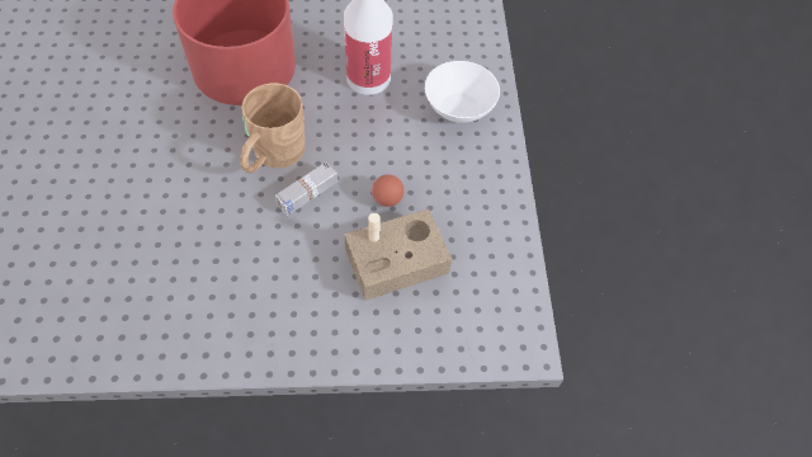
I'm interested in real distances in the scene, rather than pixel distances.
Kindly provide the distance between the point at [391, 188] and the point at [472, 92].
23.1 centimeters
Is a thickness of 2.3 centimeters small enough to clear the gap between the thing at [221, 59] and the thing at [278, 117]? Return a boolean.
true
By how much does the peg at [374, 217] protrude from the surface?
4.5 centimeters
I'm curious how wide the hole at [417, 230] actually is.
3.2 centimeters
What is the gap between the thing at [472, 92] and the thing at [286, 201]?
16.6 centimeters
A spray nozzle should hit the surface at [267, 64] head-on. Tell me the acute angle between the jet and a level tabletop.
1°
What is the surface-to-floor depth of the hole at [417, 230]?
1.9 centimeters
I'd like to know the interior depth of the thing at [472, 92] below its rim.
4.0 centimeters
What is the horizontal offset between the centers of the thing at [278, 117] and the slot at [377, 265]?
24.7 centimeters
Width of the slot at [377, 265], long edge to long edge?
1.5 centimeters
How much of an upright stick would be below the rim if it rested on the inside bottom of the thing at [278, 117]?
8.6 centimeters
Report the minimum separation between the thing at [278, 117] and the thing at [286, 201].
3.7 centimeters
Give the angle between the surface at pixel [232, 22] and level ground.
89°
